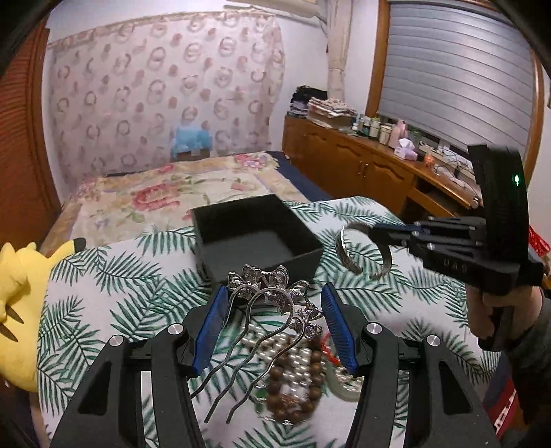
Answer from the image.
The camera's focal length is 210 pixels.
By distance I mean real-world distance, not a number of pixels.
the spot at x=124, y=161 / the spot at x=210, y=181 distance: 1208 mm
Euclidean distance the spot at x=239, y=316 to the spot at x=195, y=178: 1066 mm
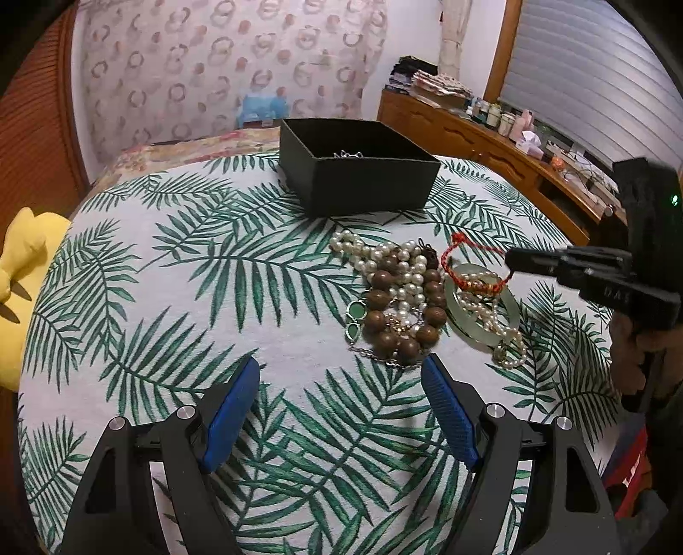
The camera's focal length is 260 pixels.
the spot at x=325, y=92 / the spot at x=219, y=125 distance: 853 mm
Euclidean distance the spot at x=535, y=130 to the spot at x=326, y=332: 1747 mm
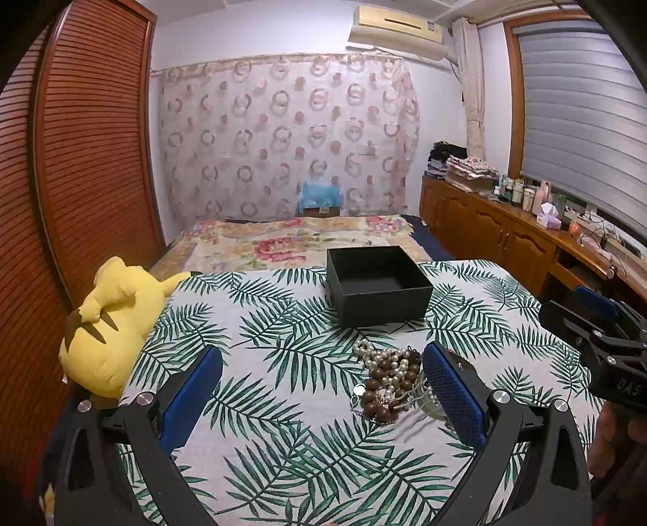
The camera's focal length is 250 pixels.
the spot at x=318, y=170 / the spot at x=182, y=316 distance: 1978 mm
Euclidean distance the spot at x=336, y=236 to the spot at x=212, y=178: 1352 mm
